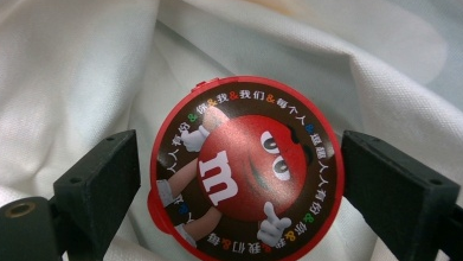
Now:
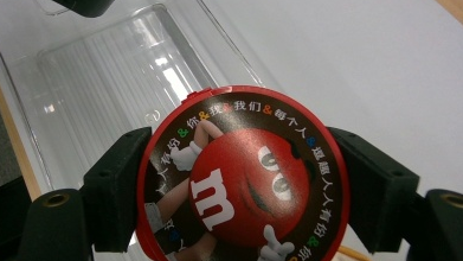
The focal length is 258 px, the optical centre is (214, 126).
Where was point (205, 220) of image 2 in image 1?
moved
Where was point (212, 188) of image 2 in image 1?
moved
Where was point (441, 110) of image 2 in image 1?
out of view
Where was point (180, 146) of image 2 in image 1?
moved
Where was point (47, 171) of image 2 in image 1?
out of view
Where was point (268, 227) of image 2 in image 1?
moved
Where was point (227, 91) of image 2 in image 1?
moved
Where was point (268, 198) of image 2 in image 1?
moved
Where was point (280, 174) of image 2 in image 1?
moved
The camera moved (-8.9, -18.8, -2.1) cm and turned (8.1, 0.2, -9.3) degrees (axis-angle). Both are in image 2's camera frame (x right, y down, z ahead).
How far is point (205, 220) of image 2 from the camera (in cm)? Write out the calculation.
In image 1: it moved, so can't triangulate
Depth by eye ≈ 6.8 cm
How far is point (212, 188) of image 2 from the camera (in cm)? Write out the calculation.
In image 1: it moved, so can't triangulate
Depth by eye ≈ 6.8 cm
